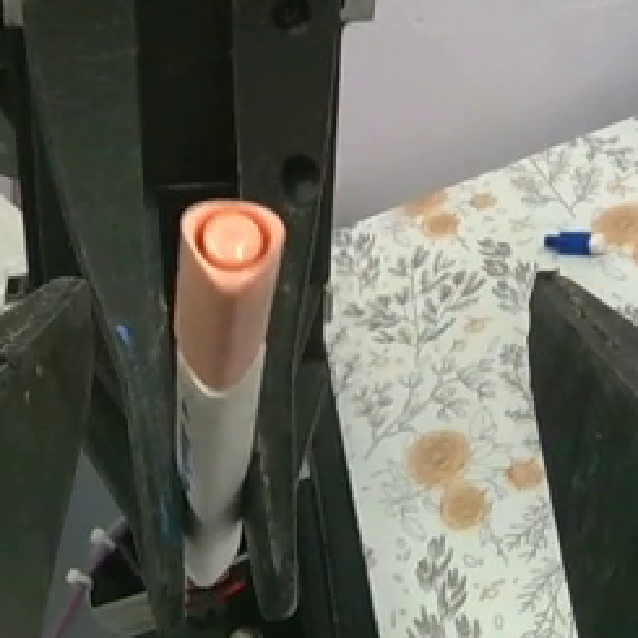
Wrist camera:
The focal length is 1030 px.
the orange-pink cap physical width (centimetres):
1.1
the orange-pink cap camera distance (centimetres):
12.1
